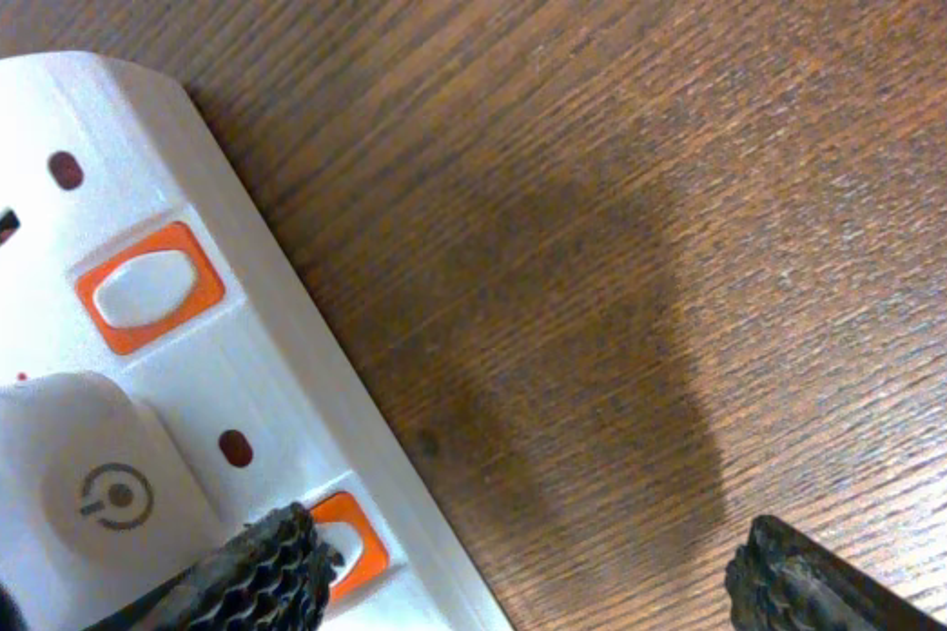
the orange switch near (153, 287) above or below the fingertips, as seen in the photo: Above.
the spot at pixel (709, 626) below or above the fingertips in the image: Below.
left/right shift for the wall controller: 6.0cm to the left.
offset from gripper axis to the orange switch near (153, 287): 6.3cm to the left, 3.6cm up.
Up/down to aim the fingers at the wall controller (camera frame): Up.
